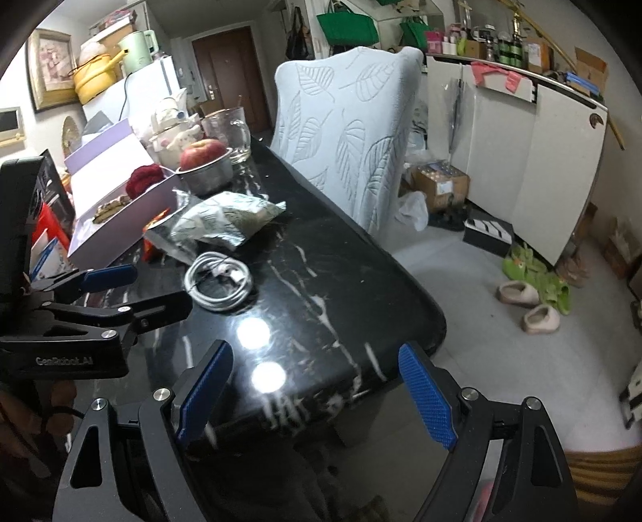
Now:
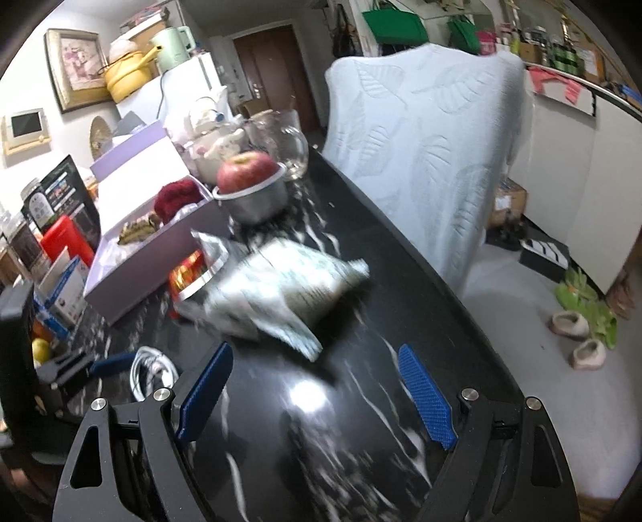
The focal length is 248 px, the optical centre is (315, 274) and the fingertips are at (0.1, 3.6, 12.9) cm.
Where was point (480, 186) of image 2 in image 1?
[386, 153]
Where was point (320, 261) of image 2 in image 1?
[250, 199]
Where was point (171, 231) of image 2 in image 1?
[142, 199]
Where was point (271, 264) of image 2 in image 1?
[217, 202]
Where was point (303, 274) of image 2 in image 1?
[238, 206]
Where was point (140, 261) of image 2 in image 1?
[116, 226]
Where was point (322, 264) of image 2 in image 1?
[251, 200]
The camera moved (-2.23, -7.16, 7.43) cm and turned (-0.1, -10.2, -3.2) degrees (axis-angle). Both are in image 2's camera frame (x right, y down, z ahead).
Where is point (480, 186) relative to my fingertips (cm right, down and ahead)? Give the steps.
Match in image 1: (386, 153)
Lens distortion: noticeable, but triangulation still works here
Without the rotation = (386, 153) rotated by (0.1, 10.2, 3.2) degrees = (444, 149)
Disparity in y = 149 - 186 = -37 px
Pixels from centre = 149 - 274 = -125 px
Depth = (focal length · move down - pixels from centre · move ahead) / disparity = (248 · (-7.16) - (-125) · 7.43) / (-37) = (-1775.68 - (-928.75)) / (-37) = -846.93 / (-37) = 22.9 cm
Right of the camera ≈ 19.2 cm
Down from the camera ≈ -10.3 cm
Offset = (right, down, depth) - fingertips = (19.2, -10.3, 22.9) - (0.1, 3.6, 12.9) = (19.1, -13.9, 10.0) cm
Between the fingers? no
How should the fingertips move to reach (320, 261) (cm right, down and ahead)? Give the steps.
Match in image 1: (250, 199)
Lens distortion: too large to triangulate
Depth by eye ≈ 17.9 cm
Right of the camera = (x - centre x) · depth / focal length = (320 - 315) · 17.9 / 248 = 0.4 cm
Down from the camera = (y - centre y) · depth / focal length = (261 - 274) · 17.9 / 248 = -0.9 cm
Offset = (right, down, depth) - fingertips = (0.4, -0.9, 17.9) - (0.1, 3.6, 12.9) = (0.3, -4.5, 5.0) cm
Between the fingers? no
